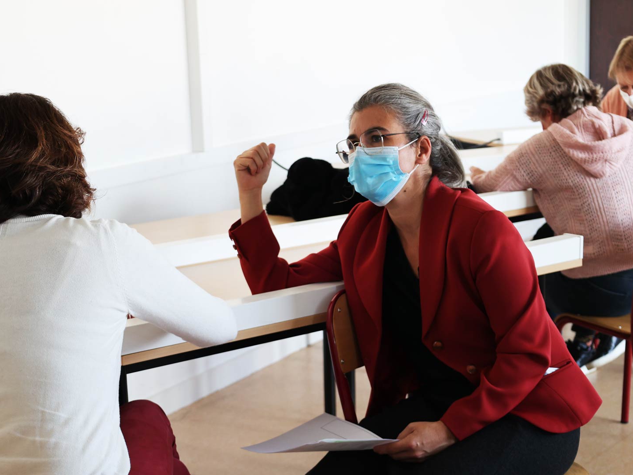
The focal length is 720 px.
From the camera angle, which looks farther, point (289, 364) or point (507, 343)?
point (289, 364)

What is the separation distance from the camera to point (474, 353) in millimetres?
1335

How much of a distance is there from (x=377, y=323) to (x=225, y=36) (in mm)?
2228

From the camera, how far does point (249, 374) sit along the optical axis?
10.2 ft

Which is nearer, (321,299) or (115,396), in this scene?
(115,396)

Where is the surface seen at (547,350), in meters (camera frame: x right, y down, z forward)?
(0.40, 0.19, 1.24)

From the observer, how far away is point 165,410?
2.73 metres

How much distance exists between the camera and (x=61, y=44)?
2679 millimetres

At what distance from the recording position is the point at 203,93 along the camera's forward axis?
127 inches

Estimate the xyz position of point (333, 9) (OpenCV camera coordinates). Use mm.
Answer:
(92, -1244, 3938)

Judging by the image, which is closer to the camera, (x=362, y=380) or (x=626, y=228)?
(x=626, y=228)

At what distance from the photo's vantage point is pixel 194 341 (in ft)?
3.92

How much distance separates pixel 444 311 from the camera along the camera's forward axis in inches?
52.4

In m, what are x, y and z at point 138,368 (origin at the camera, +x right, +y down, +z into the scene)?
(-0.31, 0.23, 1.25)

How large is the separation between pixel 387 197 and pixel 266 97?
89.5 inches

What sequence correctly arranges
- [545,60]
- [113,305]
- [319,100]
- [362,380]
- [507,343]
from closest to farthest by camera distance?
[113,305] → [507,343] → [362,380] → [319,100] → [545,60]

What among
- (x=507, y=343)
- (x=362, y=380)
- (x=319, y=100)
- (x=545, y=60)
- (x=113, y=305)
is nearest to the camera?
(x=113, y=305)

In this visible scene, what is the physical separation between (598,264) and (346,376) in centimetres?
102

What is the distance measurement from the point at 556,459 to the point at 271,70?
270 cm

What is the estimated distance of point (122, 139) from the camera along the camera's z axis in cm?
297

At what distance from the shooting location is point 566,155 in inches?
88.1

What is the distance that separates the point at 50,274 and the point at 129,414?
0.39 meters

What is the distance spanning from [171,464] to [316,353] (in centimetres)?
216
